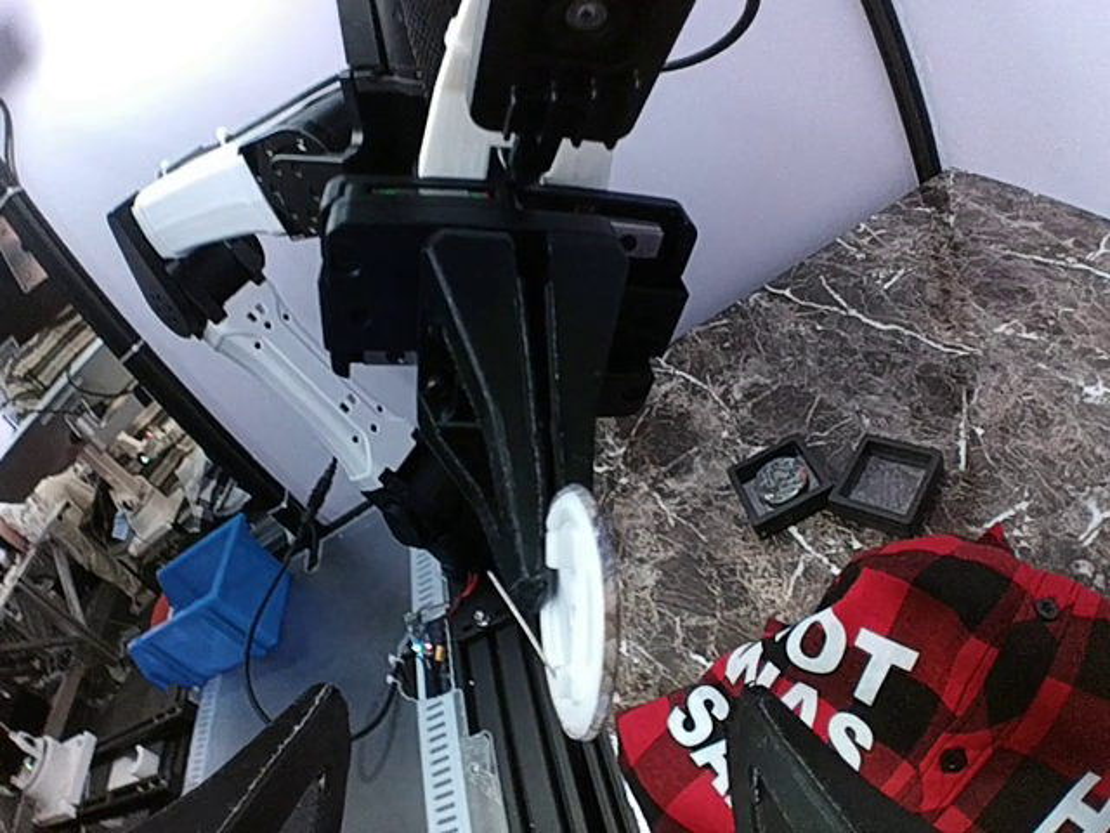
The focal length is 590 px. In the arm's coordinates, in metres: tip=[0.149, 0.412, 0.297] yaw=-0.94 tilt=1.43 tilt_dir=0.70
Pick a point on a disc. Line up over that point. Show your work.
Disc: pixel (592, 563)
Spot straight below the gripper: below the picture
Error right in the picture ≈ 0.018 m
Error up in the picture ≈ 0.016 m
Picture right, in the arm's axes = (cos(yaw), sin(yaw)) = (cos(-0.94), sin(-0.94)) = (0.590, -0.808)
Picture up, in the arm's axes = (-sin(yaw), cos(yaw)) = (0.808, 0.590)
Move = error right × picture right + error up × picture up = 0.018 × (0.590, -0.808) + 0.016 × (0.808, 0.590) = (0.024, -0.005) m
New position = tip + move = (0.149, 0.412) + (0.024, -0.005) = (0.173, 0.407) m
Length of the move = √(0.024² + (-0.005)²) = 0.025 m
Lined up before the move (within 0.02 m)? 0.025 ≥ 0.02, so no
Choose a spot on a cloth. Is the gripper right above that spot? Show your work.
Cloth: pixel (949, 663)
Spot straight below the gripper: below the picture
Error right in the picture ≈ 0.106 m
Error up in the picture ≈ 0.052 m
Picture right, in the arm's axes = (cos(yaw), sin(yaw)) = (cos(-0.94), sin(-0.94)) = (0.590, -0.808)
Picture up, in the arm's axes = (-sin(yaw), cos(yaw)) = (0.808, 0.590)
Move = error right × picture right + error up × picture up = 0.106 × (0.590, -0.808) + 0.052 × (0.808, 0.590) = (0.105, -0.055) m
New position = tip + move = (0.149, 0.412) + (0.105, -0.055) = (0.254, 0.357) m
Length of the move = √(0.105² + (-0.055)²) = 0.119 m
Lined up (within 0.02 m)? 0.119 ≥ 0.02, so no
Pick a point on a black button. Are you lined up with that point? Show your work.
Black button: pixel (954, 759)
Spot straight below the gripper: below the picture
Error right in the picture ≈ 0.097 m
Error up in the picture ≈ 0.018 m
Picture right, in the arm's axes = (cos(yaw), sin(yaw)) = (cos(-0.94), sin(-0.94)) = (0.590, -0.808)
Picture up, in the arm's axes = (-sin(yaw), cos(yaw)) = (0.808, 0.590)
Move = error right × picture right + error up × picture up = 0.097 × (0.590, -0.808) + 0.018 × (0.808, 0.590) = (0.072, -0.068) m
New position = tip + move = (0.149, 0.412) + (0.072, -0.068) = (0.221, 0.344) m
Length of the move = √(0.072² + (-0.068)²) = 0.099 m
Lined up (within 0.02 m)? 0.099 ≥ 0.02, so no
